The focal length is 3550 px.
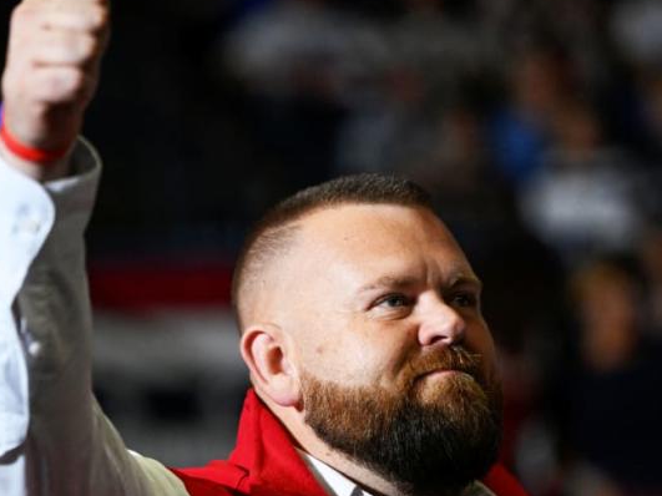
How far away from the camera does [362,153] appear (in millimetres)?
21437

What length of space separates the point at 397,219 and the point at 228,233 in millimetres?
13519

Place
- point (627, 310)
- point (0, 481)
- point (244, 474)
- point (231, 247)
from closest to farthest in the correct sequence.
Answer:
1. point (0, 481)
2. point (244, 474)
3. point (627, 310)
4. point (231, 247)

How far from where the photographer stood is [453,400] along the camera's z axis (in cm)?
562

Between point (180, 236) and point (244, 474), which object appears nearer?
point (244, 474)

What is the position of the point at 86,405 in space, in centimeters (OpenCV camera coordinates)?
(-32, 20, 459)

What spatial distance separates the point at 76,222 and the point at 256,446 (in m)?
1.47

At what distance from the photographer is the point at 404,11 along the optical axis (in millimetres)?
23612

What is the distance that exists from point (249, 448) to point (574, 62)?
54.4ft

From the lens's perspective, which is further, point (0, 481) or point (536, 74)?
point (536, 74)

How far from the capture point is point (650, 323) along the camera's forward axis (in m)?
16.6

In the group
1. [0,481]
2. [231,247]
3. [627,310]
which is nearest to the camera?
[0,481]

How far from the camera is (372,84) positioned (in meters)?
22.4

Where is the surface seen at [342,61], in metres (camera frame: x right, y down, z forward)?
(0.07, -1.18, 22.55)

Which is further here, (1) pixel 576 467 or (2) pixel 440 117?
(2) pixel 440 117

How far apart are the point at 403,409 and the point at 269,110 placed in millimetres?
16750

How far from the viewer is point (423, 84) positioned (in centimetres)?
2250

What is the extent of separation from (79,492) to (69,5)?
0.72 meters

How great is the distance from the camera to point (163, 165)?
849 inches

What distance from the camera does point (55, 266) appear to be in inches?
173

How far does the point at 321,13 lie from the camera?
75.4 ft

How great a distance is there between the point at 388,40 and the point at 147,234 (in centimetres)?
354

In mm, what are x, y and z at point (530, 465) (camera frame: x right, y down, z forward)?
(840, 916, 14930)
